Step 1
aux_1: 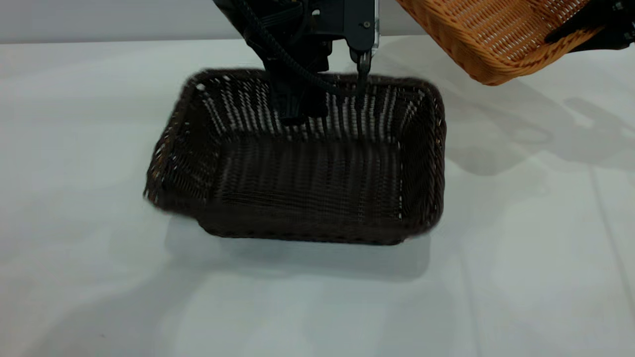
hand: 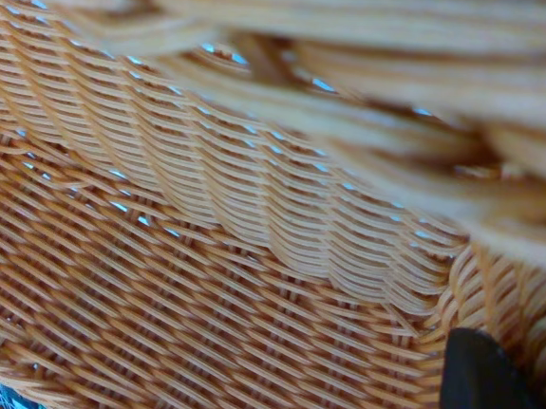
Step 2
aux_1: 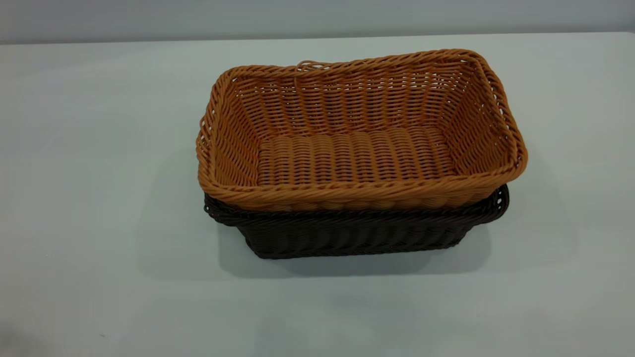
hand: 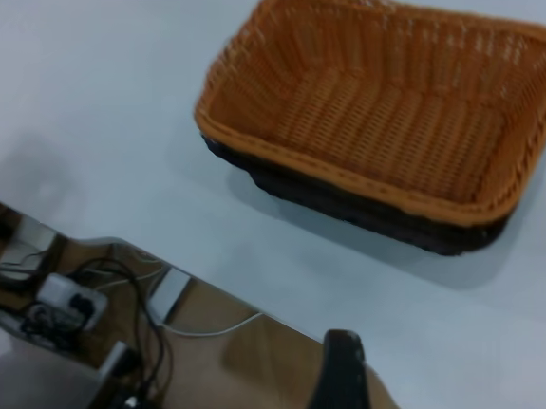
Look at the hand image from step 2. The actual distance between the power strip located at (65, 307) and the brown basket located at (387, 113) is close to 115 cm.
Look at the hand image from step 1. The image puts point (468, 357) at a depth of 11 cm.
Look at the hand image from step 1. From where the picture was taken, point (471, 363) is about 11 cm away.
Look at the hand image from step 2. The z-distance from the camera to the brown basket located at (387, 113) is 59 cm.
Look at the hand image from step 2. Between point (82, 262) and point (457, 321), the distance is 131 cm.
